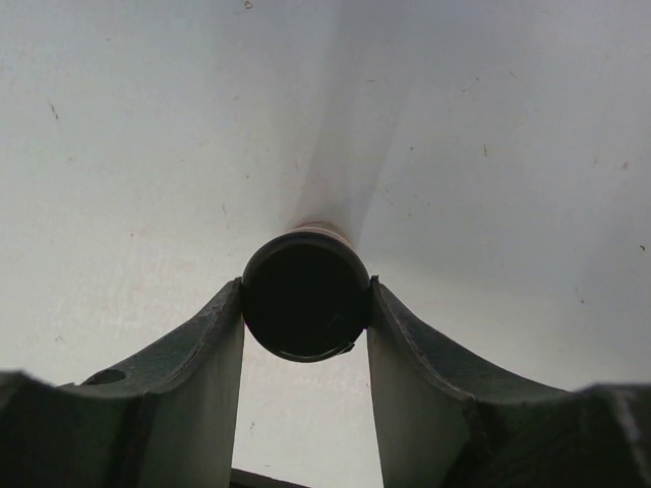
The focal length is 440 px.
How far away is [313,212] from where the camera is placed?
0.23 m

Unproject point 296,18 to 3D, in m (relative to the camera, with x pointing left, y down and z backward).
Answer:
(0.015, -0.116, -0.224)

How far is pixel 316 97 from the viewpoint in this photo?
228 millimetres

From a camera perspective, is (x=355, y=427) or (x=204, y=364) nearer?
(x=204, y=364)

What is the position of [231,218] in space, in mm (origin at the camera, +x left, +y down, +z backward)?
(51, -14, -234)

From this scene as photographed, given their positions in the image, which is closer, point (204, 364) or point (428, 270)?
point (204, 364)

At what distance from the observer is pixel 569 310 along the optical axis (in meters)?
0.24

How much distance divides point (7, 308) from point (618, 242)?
33.8cm

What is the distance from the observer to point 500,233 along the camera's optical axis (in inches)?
9.43

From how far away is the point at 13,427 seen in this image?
3.5 cm

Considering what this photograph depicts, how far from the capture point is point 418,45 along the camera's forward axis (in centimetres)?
22.7

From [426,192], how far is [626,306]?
0.424 ft

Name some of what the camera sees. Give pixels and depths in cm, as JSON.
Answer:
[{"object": "vial", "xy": [305, 297], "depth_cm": 13.4}]

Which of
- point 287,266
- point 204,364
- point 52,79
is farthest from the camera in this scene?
point 52,79

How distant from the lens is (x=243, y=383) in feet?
0.80

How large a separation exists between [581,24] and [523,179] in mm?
84

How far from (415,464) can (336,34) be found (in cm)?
20.7

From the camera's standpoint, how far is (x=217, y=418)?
0.10 meters
